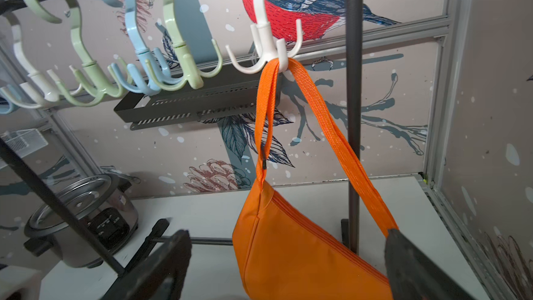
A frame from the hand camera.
The orange strap — how far ahead of the fingertips along the approach axis? Answer: about 11.1cm
In this image, how far are the gripper's fingertips from the white hook seen at x=271, y=49? Answer: about 17.2cm
In this picture, the orange strap is left of the gripper or right? Answer: right
